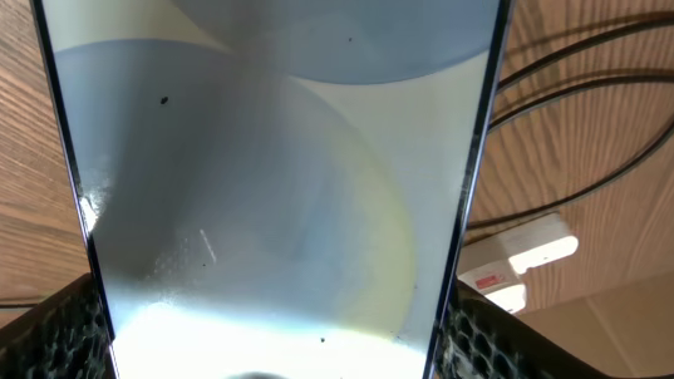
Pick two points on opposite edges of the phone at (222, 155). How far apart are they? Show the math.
Real size ≈ 7.6 cm
Edges: (65, 155), (480, 155)
Size in the image = 480 - 65 = 415 px
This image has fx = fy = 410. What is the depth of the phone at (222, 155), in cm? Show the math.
Distance = focal length × real size / size in the image = 410 × 7.6 / 415 = 7.5 cm
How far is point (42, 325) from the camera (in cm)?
6.8
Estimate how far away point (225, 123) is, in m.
0.073
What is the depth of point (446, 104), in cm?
7.0
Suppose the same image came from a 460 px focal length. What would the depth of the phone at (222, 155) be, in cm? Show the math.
Distance = focal length × real size / size in the image = 460 × 7.6 / 415 = 8.4 cm
